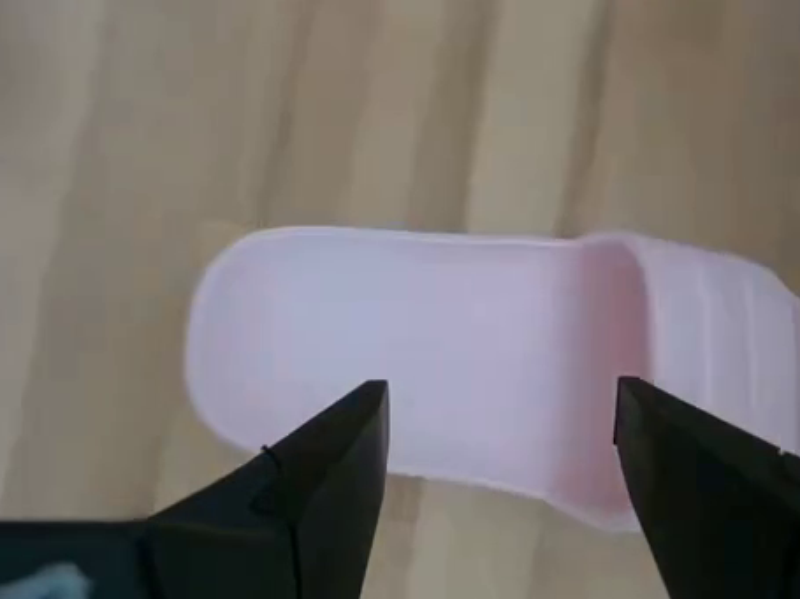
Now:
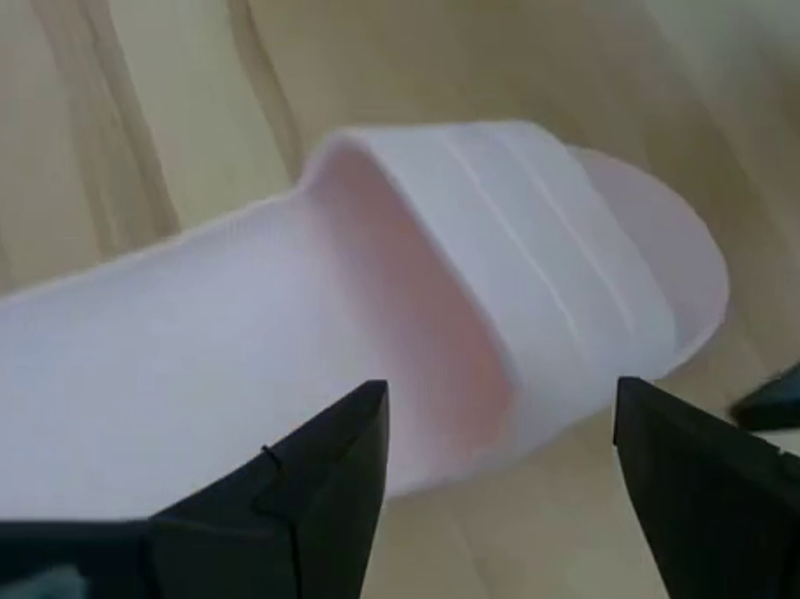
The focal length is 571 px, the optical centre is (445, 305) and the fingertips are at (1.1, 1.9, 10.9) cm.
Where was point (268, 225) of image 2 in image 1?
[525, 260]
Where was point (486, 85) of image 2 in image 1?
[766, 221]
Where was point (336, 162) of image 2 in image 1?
[608, 248]
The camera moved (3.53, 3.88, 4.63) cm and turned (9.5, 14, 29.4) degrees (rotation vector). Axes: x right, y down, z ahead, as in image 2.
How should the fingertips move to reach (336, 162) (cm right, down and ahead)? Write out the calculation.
Same point in image 1: (608, 248)
Lens distortion: small
Corrected for the turn = (608, 248) rotated by (-9.5, -14, -29.4) degrees = (446, 304)
Disparity in y = 304 - 162 = 142 px
Pixels from centre = 304 - 305 = -1 px
Depth = (focal length * move down - pixels from centre * move ahead) / disparity = (571 * 3.88 - (-1) * 4.63) / 142 = (2215.48 - (-4.63)) / 142 = 2220.11 / 142 = 15.6 cm
Right of the camera = (x - centre x) * depth / focal length = (336 - 445) * 15.6 / 571 = -3.0 cm
Down from the camera = (y - centre y) * depth / focal length = (162 - 305) * 15.6 / 571 = -3.9 cm
Offset = (right, down, depth) - fingertips = (-3.0, -3.9, 15.6) - (1.1, 1.9, 10.9) = (-4.1, -5.8, 4.7) cm
If I closed now, would that point be between the fingertips? no
